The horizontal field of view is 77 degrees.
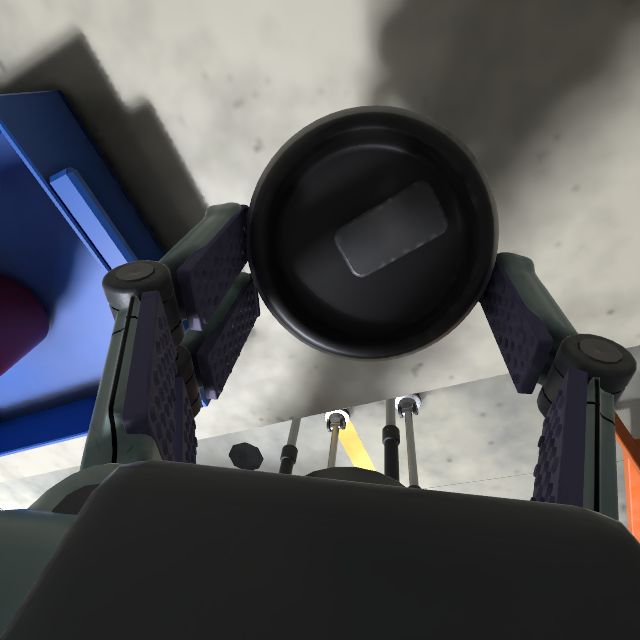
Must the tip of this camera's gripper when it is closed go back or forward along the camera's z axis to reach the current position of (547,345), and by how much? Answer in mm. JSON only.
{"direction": "back", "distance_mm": 37}

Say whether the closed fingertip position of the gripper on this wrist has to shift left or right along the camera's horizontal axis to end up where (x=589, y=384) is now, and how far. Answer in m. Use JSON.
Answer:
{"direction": "right", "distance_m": 0.042}

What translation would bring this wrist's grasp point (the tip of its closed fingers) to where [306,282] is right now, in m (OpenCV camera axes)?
(-0.019, -0.003, 0.005)

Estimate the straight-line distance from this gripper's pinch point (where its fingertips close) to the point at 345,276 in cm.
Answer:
0.8

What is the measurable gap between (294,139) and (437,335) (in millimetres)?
75

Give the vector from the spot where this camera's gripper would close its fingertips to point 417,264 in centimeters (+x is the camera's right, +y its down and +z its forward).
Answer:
(1.7, -0.8, -0.1)

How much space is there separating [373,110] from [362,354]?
7.4 centimetres

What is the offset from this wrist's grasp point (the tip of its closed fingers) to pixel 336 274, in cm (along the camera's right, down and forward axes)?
(-0.9, -0.5, 0.3)

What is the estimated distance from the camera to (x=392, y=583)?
1.9cm

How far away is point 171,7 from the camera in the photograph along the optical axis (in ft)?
0.657

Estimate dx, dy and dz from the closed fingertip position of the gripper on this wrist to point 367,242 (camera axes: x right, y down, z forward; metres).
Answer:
(0.001, -0.014, -0.004)

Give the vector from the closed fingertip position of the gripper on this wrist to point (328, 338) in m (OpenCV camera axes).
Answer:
(-0.012, 0.016, 0.001)

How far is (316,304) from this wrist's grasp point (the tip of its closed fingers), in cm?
1.8

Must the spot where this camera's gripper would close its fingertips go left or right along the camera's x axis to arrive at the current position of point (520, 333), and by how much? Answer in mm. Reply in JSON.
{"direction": "right", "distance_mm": 38}

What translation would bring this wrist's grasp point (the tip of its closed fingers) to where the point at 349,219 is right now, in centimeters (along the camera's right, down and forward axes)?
(-0.5, -2.2, -0.1)

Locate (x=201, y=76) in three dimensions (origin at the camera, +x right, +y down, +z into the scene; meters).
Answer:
(-0.064, -0.131, 0.215)

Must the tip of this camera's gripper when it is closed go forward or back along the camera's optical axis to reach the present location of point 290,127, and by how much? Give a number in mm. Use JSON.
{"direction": "forward", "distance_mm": 91}

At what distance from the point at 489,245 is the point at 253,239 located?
7.2 centimetres

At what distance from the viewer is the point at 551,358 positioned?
102 millimetres

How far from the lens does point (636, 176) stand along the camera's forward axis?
214 millimetres
